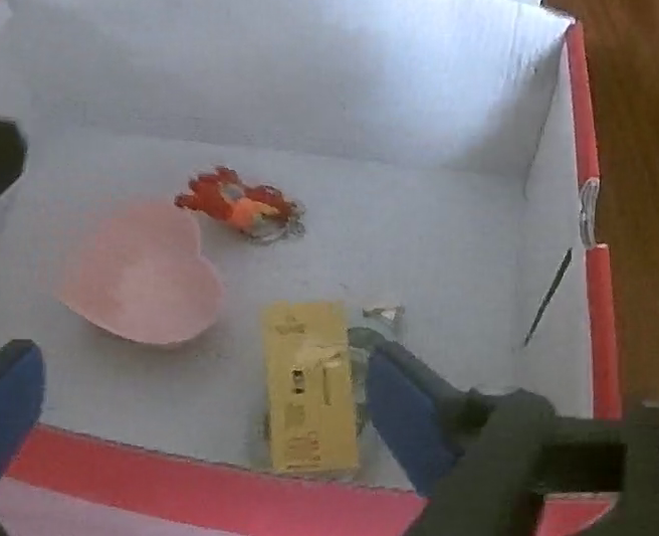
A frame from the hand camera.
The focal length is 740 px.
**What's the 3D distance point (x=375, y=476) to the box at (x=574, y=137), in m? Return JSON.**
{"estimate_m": 0.155}

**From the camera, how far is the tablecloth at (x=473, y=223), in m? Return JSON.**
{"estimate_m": null}

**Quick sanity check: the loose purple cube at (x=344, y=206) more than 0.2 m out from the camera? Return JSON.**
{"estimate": null}

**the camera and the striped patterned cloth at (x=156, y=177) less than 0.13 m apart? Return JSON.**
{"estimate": null}

